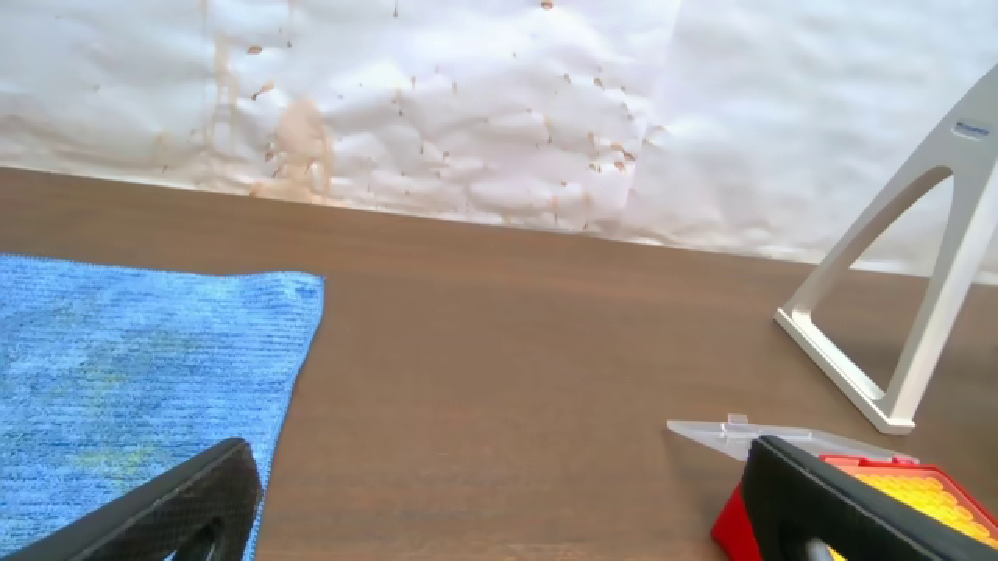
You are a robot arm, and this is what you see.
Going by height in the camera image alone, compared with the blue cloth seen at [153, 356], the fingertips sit lower.
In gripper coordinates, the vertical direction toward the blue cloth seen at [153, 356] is down.
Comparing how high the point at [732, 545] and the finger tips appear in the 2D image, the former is lower.
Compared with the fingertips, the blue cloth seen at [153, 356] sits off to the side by 244 mm to the left.
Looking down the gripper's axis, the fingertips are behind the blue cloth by 200 mm.
